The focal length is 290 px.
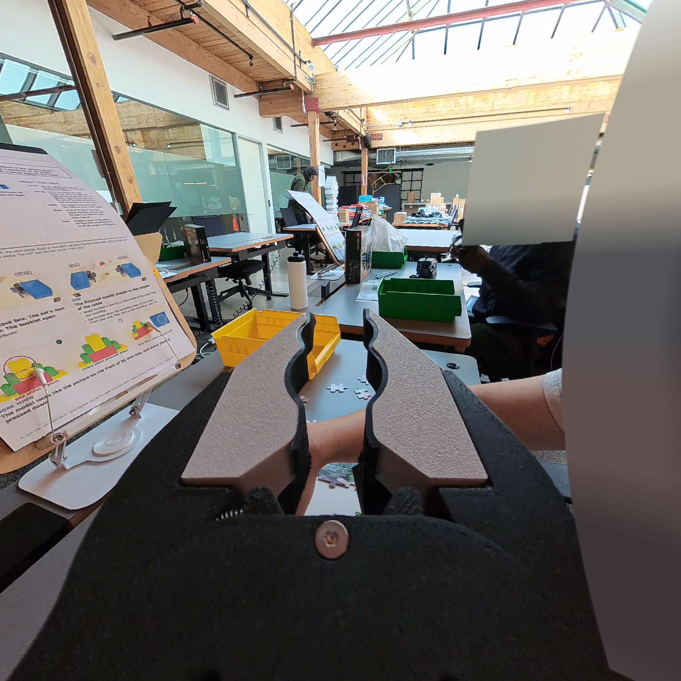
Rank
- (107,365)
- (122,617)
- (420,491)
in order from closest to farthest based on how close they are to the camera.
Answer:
(122,617) < (420,491) < (107,365)

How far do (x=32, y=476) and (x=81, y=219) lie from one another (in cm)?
43.1

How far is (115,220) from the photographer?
49.3cm

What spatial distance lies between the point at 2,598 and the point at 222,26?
625.3 cm

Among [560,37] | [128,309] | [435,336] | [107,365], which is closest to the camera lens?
[107,365]

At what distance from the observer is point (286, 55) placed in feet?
15.451

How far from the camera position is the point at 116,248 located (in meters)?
0.482

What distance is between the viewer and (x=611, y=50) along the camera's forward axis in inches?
167.07

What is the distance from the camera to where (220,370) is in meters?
0.777

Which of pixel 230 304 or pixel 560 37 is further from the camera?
pixel 560 37

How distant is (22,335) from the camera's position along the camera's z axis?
1.205 ft

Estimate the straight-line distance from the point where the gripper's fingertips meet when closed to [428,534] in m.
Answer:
0.114

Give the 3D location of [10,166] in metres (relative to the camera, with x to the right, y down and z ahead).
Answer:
(-0.493, -0.259, 0.427)

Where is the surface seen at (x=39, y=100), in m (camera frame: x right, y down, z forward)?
(-3.140, -2.503, 2.985)

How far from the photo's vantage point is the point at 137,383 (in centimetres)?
46.9

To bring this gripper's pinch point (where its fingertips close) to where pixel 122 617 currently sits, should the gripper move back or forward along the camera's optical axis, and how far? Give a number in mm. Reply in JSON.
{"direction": "back", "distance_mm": 111}

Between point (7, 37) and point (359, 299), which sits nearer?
point (359, 299)

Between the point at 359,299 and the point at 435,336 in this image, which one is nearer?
the point at 435,336

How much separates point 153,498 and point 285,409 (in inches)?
1.35

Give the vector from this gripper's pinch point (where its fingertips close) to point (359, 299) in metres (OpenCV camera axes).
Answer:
(0.082, -0.163, 1.094)

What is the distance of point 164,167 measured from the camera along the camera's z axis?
439.0 cm

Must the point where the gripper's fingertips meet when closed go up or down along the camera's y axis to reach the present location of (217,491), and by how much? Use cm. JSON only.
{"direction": "down", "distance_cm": 4.7}

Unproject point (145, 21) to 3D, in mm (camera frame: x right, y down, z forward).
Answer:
(-2545, -4159, 3725)

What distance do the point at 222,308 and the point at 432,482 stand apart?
3.702 m

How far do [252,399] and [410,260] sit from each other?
211.6 centimetres

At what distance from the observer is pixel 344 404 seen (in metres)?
0.639

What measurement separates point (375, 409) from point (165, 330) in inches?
22.38
